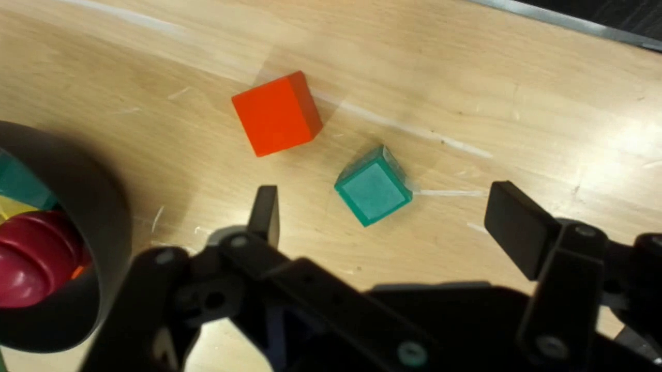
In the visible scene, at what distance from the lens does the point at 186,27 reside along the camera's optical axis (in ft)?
0.83

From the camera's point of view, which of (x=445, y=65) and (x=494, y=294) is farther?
(x=445, y=65)

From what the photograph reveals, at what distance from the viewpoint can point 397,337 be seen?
70mm

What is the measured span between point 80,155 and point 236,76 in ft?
0.44

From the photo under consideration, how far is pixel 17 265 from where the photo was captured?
234 millimetres

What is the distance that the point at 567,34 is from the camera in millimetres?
201

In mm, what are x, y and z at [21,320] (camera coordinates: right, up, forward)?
(-231, -99, 283)

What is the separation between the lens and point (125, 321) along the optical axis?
0.08m

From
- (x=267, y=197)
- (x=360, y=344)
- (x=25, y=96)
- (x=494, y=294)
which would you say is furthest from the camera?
(x=25, y=96)

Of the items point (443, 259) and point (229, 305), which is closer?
point (229, 305)

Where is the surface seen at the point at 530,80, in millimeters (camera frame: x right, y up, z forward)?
(111, 60, 212)

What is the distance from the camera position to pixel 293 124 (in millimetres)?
220

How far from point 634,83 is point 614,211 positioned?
7.3 cm

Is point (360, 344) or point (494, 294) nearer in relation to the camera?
point (360, 344)

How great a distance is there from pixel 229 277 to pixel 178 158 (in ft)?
0.69

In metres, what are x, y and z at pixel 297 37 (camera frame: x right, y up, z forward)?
(-0.022, 0.094, 0.237)

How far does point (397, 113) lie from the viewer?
23.6 cm

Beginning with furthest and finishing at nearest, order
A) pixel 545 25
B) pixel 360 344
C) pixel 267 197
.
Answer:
1. pixel 545 25
2. pixel 267 197
3. pixel 360 344

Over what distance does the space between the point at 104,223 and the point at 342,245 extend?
0.535ft

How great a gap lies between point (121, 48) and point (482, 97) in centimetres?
24.6

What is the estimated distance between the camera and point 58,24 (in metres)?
0.28

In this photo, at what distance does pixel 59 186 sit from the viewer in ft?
0.76

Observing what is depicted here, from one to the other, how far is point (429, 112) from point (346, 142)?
2.17 inches
